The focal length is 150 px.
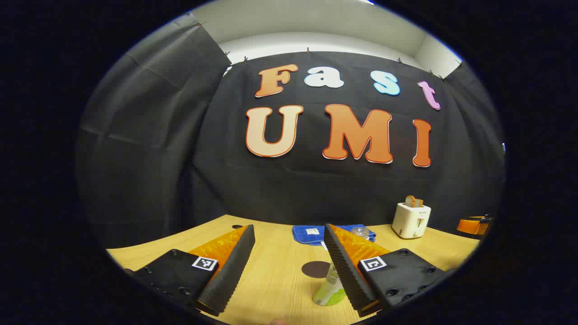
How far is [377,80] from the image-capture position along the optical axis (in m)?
0.66

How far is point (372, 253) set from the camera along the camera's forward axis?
2.92 inches

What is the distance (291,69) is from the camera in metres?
0.78

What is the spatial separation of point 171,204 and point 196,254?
80.5 centimetres

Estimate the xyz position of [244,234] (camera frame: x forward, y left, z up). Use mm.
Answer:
(118, 42, -75)

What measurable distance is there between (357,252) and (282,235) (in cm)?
57.4

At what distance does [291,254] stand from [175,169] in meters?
0.76

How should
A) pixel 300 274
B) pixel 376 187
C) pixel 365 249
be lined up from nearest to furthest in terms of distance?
1. pixel 365 249
2. pixel 300 274
3. pixel 376 187

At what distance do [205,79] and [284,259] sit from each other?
1246mm

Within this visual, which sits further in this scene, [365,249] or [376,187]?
[376,187]

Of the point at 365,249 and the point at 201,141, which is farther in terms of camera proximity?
the point at 201,141

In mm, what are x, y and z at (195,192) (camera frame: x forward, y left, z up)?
(739, 574, -190)

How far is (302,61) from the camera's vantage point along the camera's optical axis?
2.532 ft

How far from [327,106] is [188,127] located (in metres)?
0.81

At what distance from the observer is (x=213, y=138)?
2.510ft

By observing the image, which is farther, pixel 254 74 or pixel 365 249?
pixel 254 74

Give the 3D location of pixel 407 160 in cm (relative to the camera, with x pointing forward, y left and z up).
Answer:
(59.7, -64.8, 3.0)

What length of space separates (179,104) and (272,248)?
98.6cm

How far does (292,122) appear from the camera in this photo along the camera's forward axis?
2.318ft

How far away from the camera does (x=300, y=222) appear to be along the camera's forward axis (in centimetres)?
65.4

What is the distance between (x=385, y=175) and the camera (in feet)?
2.06

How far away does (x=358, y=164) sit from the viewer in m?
0.64

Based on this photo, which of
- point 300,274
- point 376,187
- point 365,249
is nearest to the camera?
point 365,249
